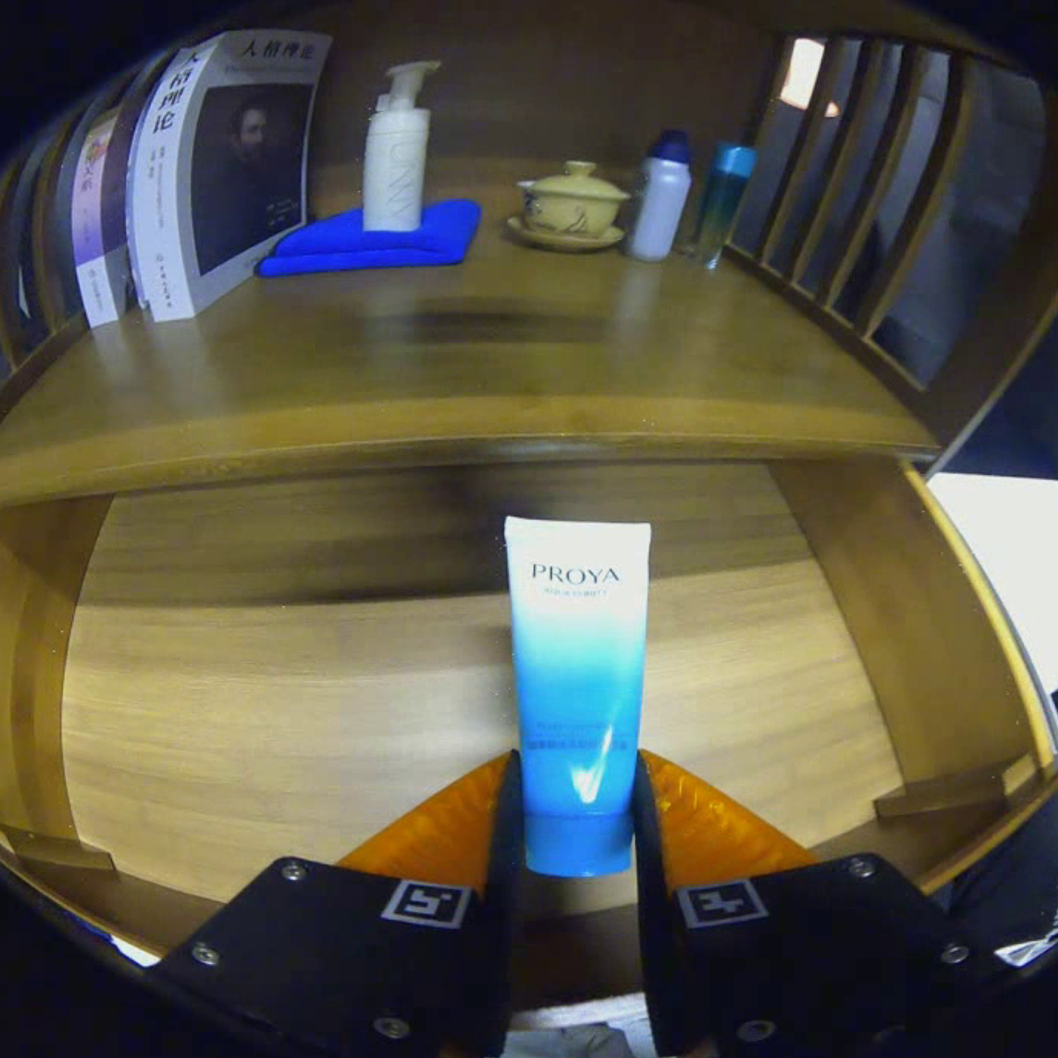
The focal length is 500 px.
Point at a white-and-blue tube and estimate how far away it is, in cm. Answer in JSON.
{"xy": [577, 666], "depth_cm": 12.0}
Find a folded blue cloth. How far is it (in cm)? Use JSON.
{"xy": [375, 239], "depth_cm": 23.9}
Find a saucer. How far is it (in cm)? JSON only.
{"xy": [566, 242], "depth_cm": 28.3}
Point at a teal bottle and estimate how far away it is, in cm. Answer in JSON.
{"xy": [723, 200], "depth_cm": 28.8}
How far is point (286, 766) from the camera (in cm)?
18.0
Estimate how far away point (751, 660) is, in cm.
25.4
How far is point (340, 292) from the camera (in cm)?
22.3
